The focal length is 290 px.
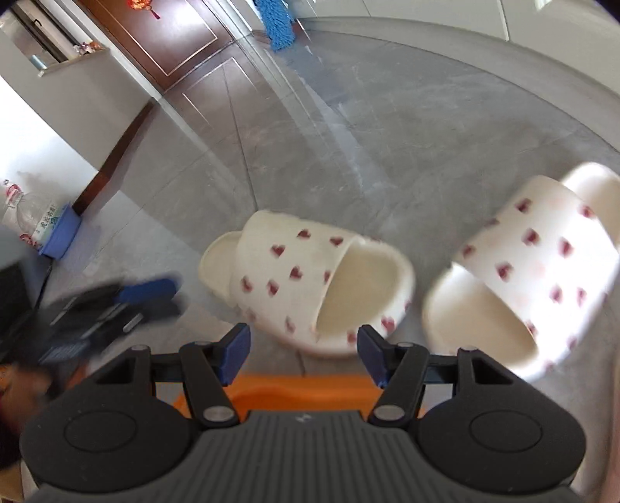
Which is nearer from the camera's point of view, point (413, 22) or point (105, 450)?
point (105, 450)

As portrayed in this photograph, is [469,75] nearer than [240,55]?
Yes

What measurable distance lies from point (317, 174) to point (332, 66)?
1.348ft

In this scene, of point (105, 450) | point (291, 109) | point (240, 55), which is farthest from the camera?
point (240, 55)

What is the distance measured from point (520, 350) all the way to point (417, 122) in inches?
12.54

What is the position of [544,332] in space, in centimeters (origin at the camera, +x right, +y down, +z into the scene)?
(14.9, 4.5, 13.0)

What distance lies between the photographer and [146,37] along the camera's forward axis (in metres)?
1.939

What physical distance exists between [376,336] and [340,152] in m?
0.330

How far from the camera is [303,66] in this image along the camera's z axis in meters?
0.685

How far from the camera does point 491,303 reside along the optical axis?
18.0 cm

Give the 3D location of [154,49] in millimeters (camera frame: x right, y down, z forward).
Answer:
(-1536, -2138, 2078)

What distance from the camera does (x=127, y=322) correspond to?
16.1 centimetres

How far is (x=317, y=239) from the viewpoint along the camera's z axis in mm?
207

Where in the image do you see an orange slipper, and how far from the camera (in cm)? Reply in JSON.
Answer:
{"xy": [302, 391], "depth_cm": 20.5}

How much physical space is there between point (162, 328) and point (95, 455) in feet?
1.283

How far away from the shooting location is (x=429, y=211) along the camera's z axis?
0.270m

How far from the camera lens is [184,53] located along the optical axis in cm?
222.8

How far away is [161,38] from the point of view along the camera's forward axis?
2011 millimetres
